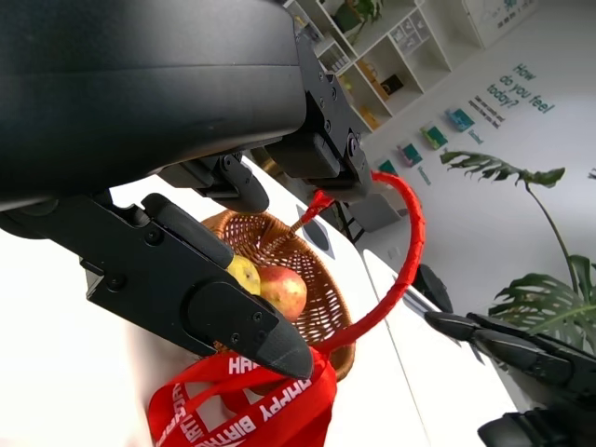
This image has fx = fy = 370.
The depth of the spot at pixel (x=38, y=267) is 254 mm.
Along the camera's viewing axis, the spot at pixel (x=378, y=142) is 3982 mm out.
The distance from the camera to the spot at pixel (x=206, y=345) comes out to 102 mm.
